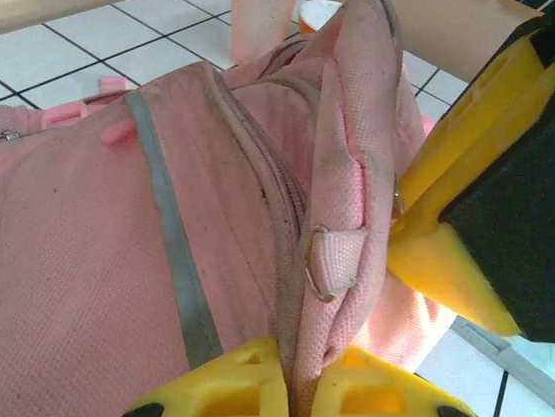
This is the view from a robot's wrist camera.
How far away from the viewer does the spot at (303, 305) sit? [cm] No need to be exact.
~8 centimetres
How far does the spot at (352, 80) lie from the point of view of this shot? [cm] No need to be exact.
~9 centimetres
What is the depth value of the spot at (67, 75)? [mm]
~423 millimetres
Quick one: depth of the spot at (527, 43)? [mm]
~101 millimetres
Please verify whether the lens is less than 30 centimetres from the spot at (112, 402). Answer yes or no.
yes
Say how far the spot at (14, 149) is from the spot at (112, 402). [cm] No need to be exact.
~20 centimetres
